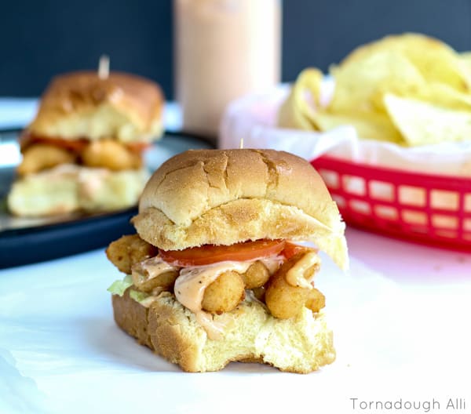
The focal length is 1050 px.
1. Is the slider sandwich near (229, 262)'s width under 0.037 meters?
Nope
2. The breaded shrimp piece near (129, 252) less wide than 0.03 meters?
Yep
3. Find which of the tomato slice near (223, 253) and the fried shrimp near (110, 156) lies farther from the camera.
The fried shrimp
4. The toasted bun near (235, 341), length end to end?
0.066 meters
5. Nearer to camera: the potato chip near (420, 56), or the slider sandwich near (229, 262)?
The slider sandwich
6. Looking at this photo, what's the depth of the breaded shrimp piece near (129, 252)?
0.337 meters
